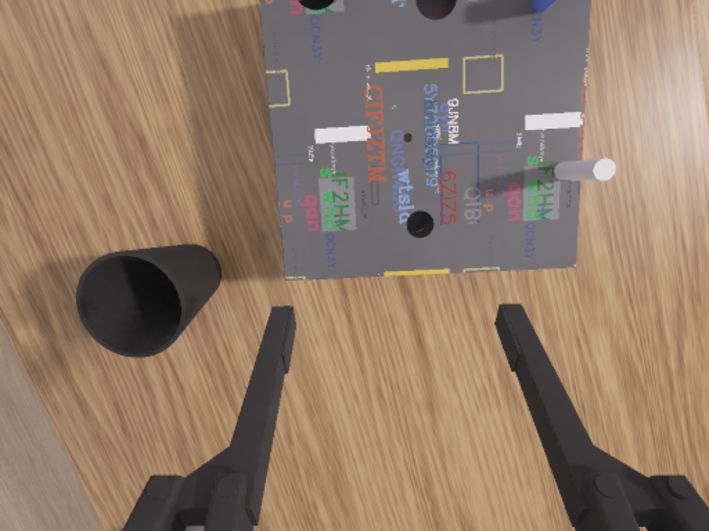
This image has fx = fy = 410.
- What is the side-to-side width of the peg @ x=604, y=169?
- Approx. 0.012m.
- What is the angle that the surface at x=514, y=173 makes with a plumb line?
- Approx. 90°.
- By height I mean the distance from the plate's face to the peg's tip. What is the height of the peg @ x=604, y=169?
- Approx. 0.049m.
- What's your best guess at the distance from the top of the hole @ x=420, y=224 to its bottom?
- Approx. 0.035m.
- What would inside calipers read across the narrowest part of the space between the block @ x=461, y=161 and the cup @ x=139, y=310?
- Approx. 0.064m.
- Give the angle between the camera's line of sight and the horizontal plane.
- Approx. 78°.
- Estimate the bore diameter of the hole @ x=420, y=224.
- Approx. 0.019m.
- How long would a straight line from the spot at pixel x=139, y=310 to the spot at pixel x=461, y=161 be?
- Approx. 0.265m.
